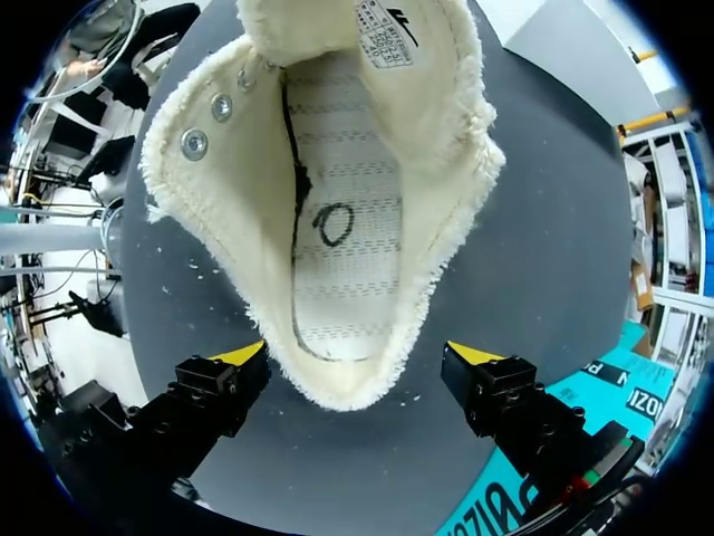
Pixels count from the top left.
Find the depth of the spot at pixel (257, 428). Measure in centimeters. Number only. 15.0
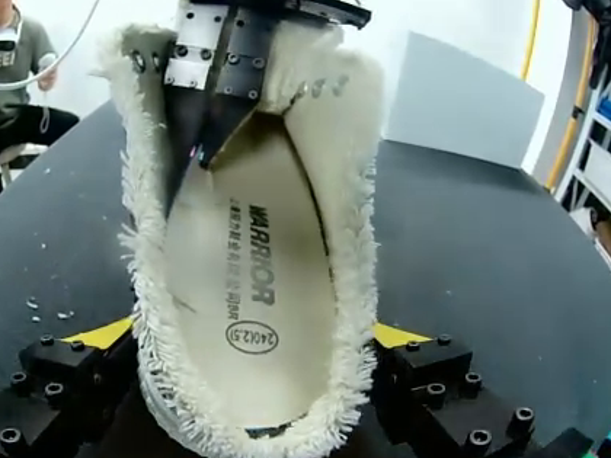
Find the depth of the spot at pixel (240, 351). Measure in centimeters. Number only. 9.1
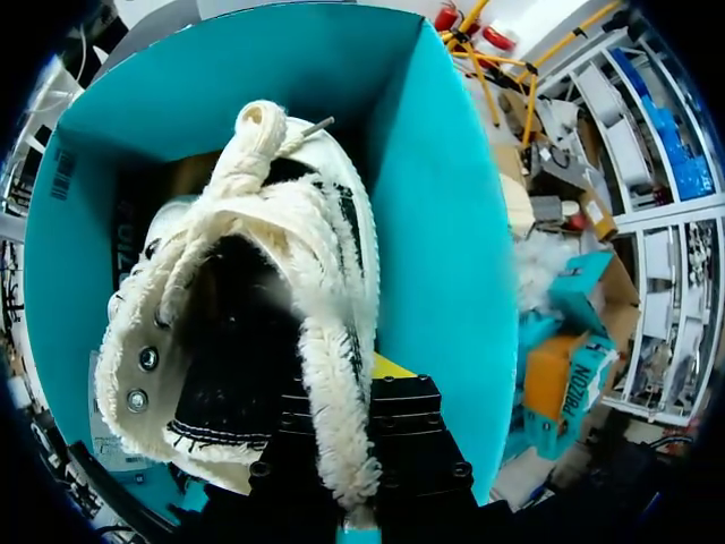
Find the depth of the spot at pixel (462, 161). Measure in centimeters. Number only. 8.7
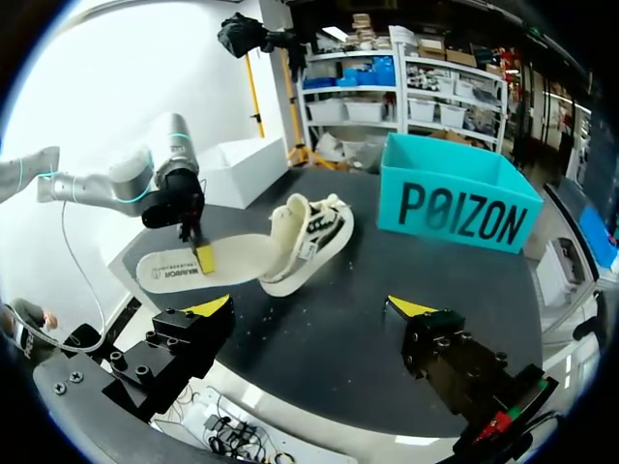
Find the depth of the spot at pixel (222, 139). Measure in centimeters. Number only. 170.3
